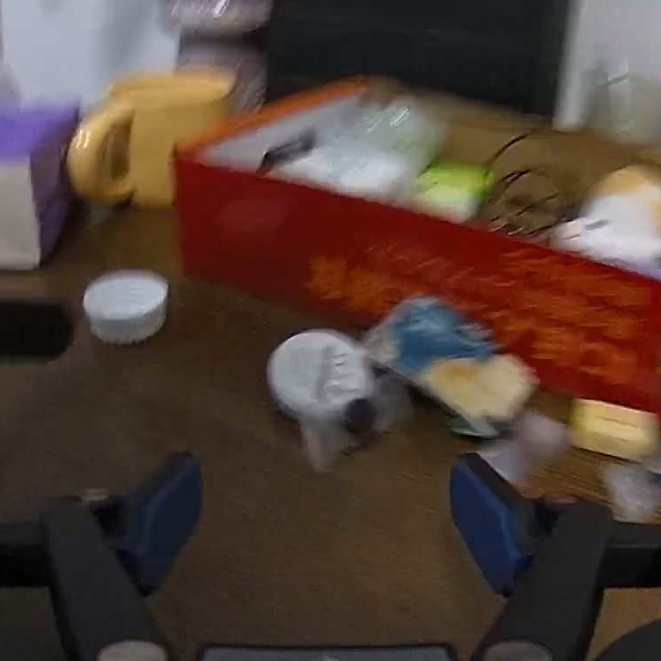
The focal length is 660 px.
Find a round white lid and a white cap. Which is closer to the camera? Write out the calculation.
Round white lid: at (319, 373), depth ~ 26.2 cm
White cap: at (127, 303), depth ~ 29.6 cm
Compare the depths: 26.2 < 29.6
Closer: round white lid
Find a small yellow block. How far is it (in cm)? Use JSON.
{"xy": [612, 425], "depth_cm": 24.6}
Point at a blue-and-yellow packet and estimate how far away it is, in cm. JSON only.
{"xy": [440, 347], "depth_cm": 26.4}
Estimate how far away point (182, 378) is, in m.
0.278
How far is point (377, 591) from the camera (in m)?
0.191
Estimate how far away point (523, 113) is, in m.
0.470
